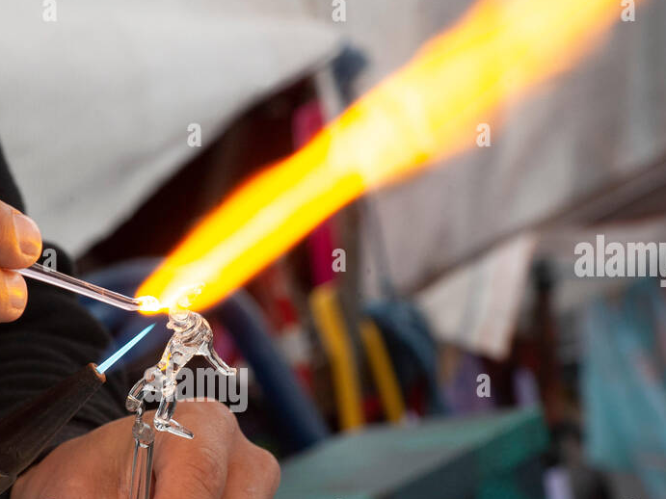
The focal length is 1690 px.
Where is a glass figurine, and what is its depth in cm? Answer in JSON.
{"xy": [172, 365], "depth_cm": 50.6}
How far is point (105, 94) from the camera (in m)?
0.985
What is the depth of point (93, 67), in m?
0.977
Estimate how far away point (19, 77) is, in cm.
87.2
